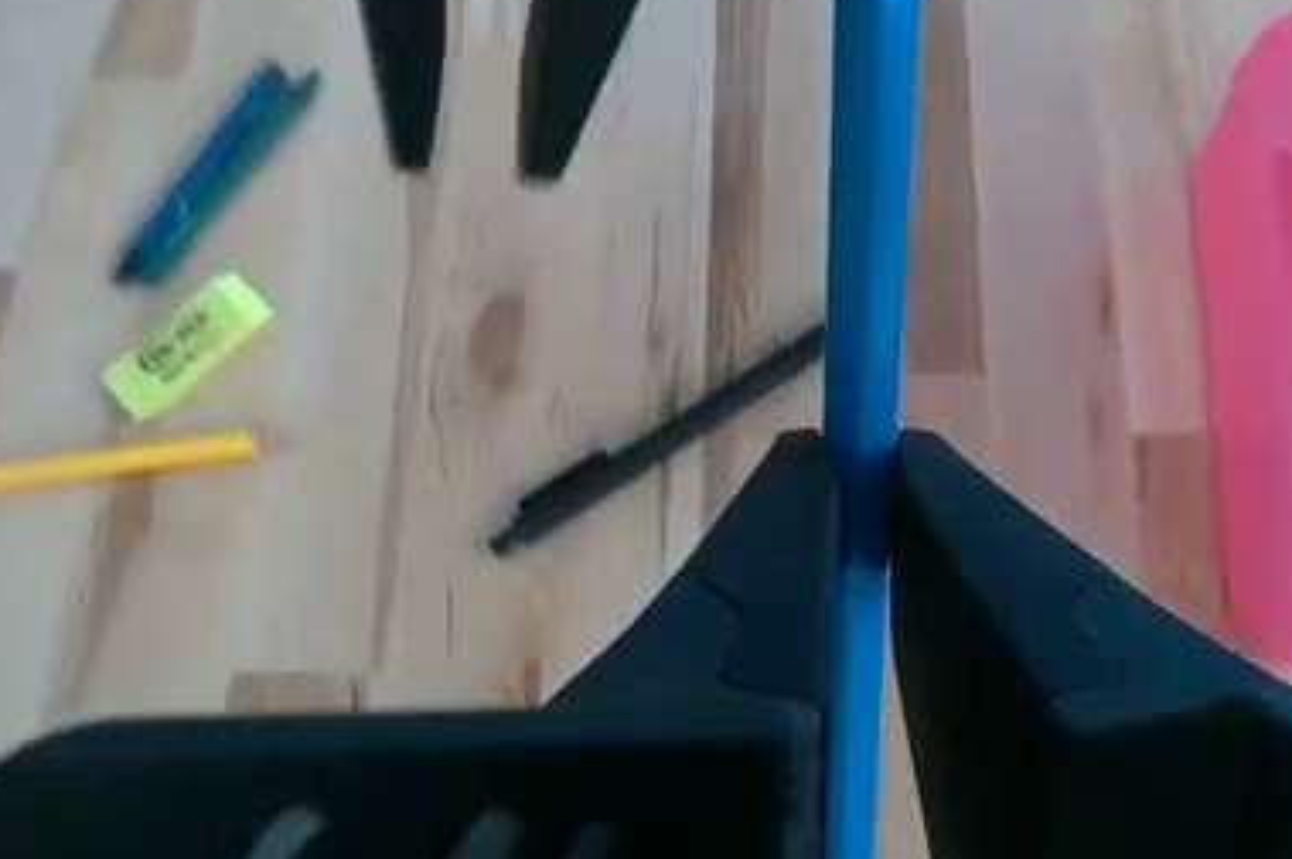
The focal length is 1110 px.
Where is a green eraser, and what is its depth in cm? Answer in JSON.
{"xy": [223, 311], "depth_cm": 34.2}
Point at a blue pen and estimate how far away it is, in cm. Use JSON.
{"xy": [178, 216], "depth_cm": 35.1}
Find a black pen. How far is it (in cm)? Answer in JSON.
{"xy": [601, 472], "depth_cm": 33.2}
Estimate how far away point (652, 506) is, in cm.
33.2
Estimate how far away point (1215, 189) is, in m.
0.359
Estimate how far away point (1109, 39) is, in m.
0.394
